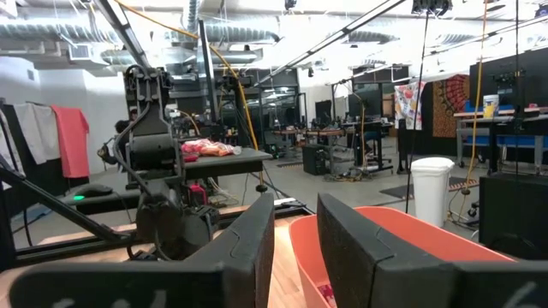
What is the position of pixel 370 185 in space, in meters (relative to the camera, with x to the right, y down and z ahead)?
(1.359, 0.421, 3.833)

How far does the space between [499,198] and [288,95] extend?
4064 mm

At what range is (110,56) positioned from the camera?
4423 mm

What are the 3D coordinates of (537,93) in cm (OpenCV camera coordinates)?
(209.4, -48.4, 216.8)

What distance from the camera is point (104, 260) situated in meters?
0.618

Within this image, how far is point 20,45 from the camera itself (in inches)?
148.56

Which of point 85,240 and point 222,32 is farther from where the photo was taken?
point 222,32

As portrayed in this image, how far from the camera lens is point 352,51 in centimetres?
527.9

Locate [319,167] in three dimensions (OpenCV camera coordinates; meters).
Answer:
(0.789, 0.205, 4.608)

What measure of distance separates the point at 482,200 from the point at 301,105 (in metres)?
3.865

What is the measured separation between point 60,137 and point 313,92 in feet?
13.670

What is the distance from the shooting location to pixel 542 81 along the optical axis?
7.007 ft

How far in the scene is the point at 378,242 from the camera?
6.6cm

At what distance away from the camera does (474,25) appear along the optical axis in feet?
15.420

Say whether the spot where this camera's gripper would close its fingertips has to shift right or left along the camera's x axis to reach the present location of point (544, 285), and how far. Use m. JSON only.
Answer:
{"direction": "right", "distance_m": 0.024}

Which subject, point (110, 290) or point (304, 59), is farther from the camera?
point (304, 59)

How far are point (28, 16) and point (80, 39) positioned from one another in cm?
54.8

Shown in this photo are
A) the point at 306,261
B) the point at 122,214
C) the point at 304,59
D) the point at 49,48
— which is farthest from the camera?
the point at 304,59

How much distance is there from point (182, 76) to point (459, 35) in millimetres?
4898

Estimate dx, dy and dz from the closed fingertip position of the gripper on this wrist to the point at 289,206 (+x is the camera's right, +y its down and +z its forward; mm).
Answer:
(44, 142, 754)

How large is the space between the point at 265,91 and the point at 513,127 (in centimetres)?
397.3

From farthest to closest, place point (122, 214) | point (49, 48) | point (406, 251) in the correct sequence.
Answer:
point (49, 48), point (122, 214), point (406, 251)

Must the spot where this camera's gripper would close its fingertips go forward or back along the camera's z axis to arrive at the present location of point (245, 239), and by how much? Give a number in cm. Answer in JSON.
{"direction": "back", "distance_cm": 4.2}

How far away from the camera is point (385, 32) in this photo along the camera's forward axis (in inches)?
187.00

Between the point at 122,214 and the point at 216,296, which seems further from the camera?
the point at 122,214

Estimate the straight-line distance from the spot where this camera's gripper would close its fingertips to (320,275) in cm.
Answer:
38.1

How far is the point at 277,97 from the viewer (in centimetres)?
547.0
